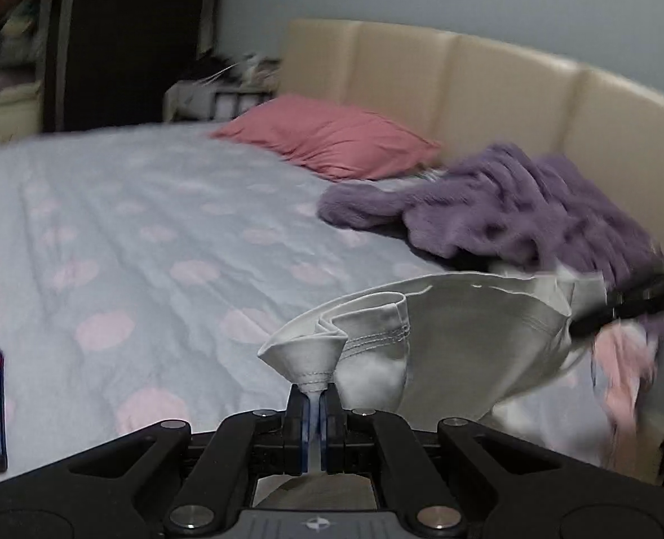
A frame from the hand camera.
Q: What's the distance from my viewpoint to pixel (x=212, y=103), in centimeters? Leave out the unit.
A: 186.0
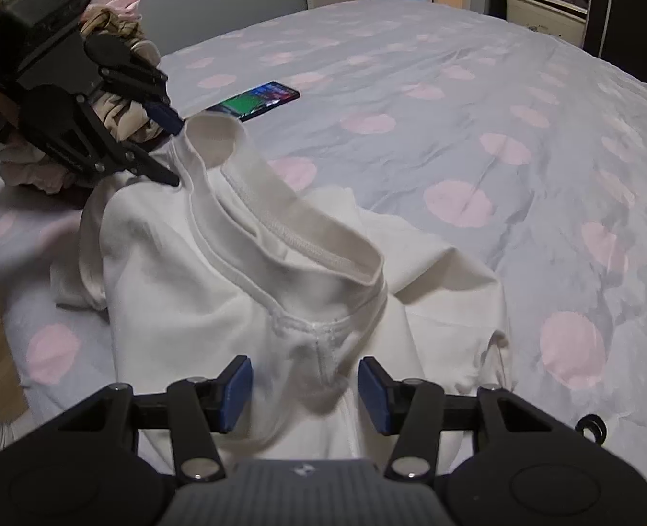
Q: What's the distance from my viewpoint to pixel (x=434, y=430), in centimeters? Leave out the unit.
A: 6.8
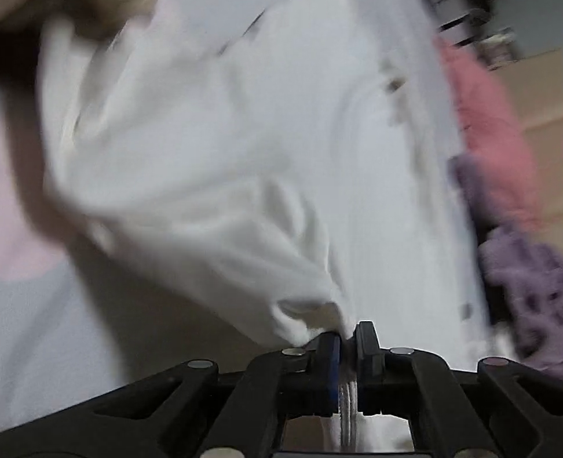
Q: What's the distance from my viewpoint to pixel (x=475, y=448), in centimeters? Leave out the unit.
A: 5.8
